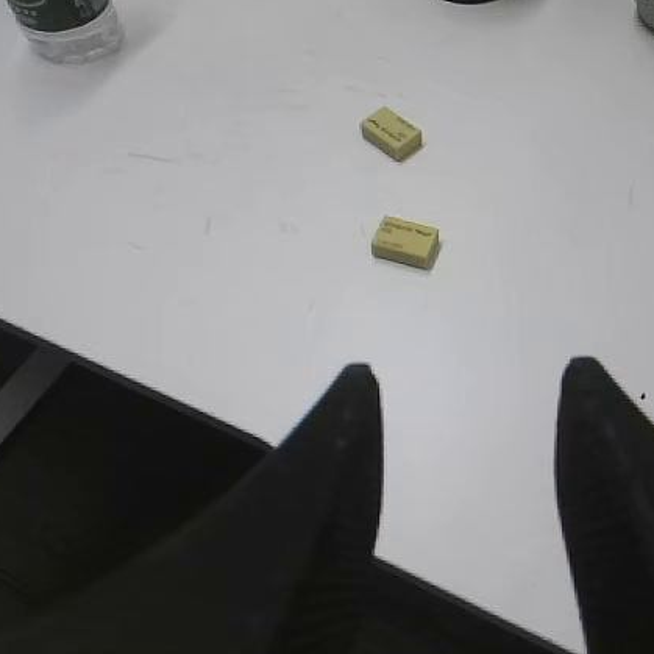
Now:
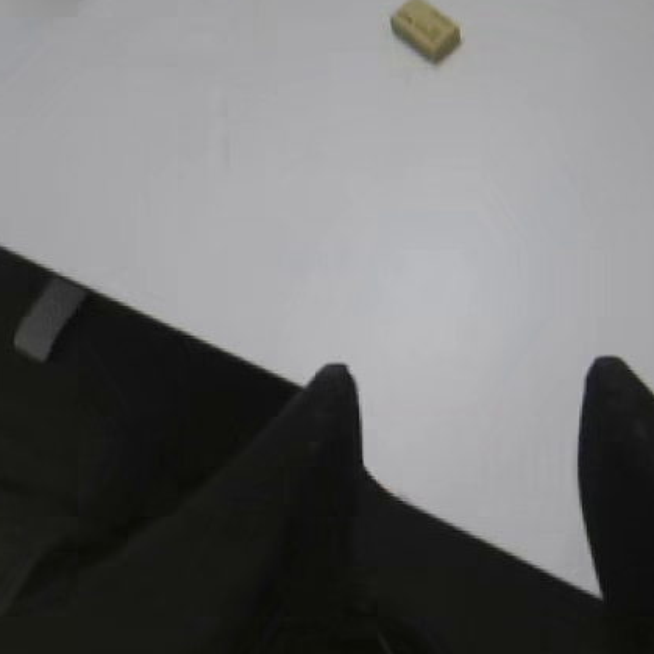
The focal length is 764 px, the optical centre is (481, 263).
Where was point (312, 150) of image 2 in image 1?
[283, 234]
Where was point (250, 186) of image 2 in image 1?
[223, 265]
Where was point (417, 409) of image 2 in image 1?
hidden
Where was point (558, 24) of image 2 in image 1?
[509, 132]
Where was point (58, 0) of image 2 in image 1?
[56, 104]
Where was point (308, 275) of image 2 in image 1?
[272, 344]
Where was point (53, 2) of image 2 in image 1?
[52, 105]
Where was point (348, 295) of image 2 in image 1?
[310, 363]
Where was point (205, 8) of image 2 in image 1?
[192, 113]
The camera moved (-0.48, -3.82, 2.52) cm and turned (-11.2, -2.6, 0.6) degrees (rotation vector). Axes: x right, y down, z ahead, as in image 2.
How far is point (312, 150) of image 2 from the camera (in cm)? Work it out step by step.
Same point in image 1: (283, 234)
Lens distortion: small
Corrected for the turn = (283, 234) rotated by (11.2, 2.6, -0.6) degrees = (314, 84)
Parallax in y = 84 − 150 = -66 px
Pixels from centre = 84 − 263 = -179 px
Depth = (focal length × move down − pixels from centre × move ahead) / parallax = (764 × (-3.82) − (-179) × 2.52) / (-66) = (-2918.48 − (-451.08)) / (-66) = -2467.4 / (-66) = 37.4 cm
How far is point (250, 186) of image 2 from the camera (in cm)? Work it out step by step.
Same point in image 1: (223, 265)
Lens distortion: small
Corrected for the turn = (223, 265) rotated by (11.2, 2.6, -0.6) degrees = (256, 117)
Parallax in y = 117 − 186 = -69 px
Pixels from centre = 117 − 263 = -146 px
Depth = (focal length × move down − pixels from centre × move ahead) / parallax = (764 × (-3.82) − (-146) × 2.52) / (-69) = (-2918.48 − (-367.92)) / (-69) = -2550.56 / (-69) = 37.0 cm
